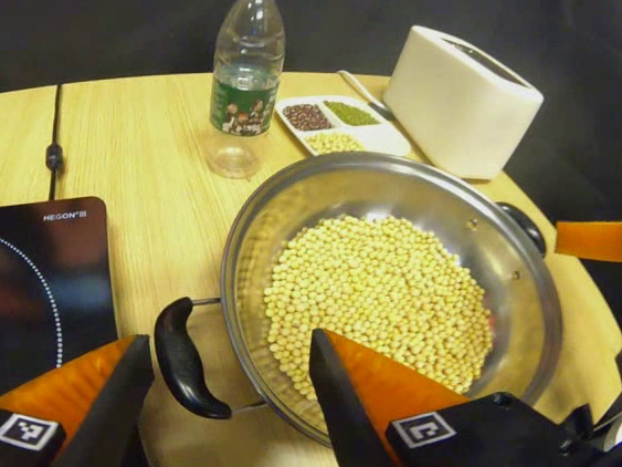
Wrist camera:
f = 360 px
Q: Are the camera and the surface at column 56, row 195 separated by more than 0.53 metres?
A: No.
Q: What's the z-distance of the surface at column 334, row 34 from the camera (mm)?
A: 538 millimetres.
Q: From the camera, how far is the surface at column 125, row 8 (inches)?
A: 14.5 inches.
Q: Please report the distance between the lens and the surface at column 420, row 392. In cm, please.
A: 10.7 centimetres.
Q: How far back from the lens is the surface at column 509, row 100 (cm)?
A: 31.0 centimetres.
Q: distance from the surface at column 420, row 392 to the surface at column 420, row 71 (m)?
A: 0.414 metres.
